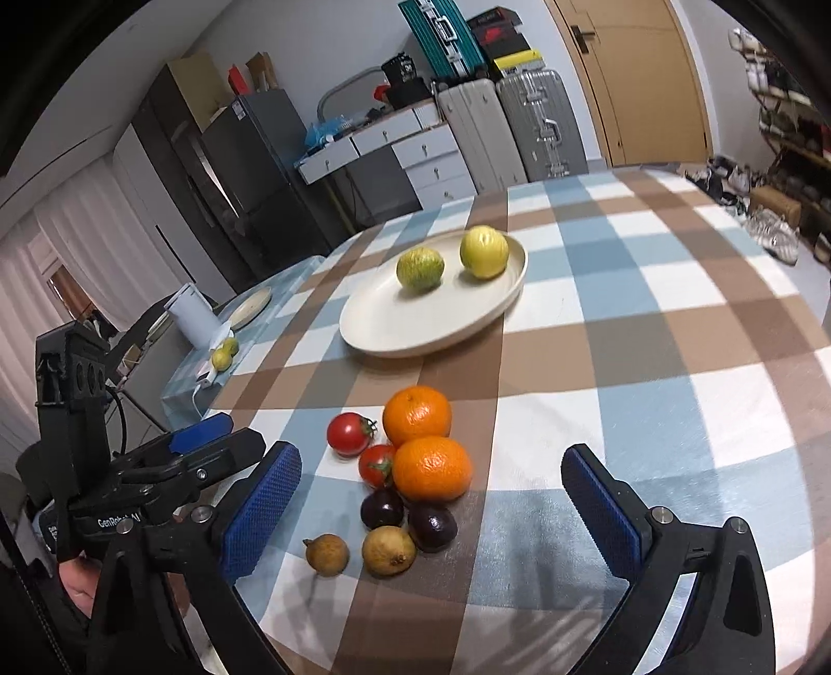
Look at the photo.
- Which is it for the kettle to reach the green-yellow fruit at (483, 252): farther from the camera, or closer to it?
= closer
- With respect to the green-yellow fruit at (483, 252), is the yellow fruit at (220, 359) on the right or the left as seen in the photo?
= left
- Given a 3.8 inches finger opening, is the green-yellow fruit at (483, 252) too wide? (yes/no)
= no
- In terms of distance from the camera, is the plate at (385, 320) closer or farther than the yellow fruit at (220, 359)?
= closer
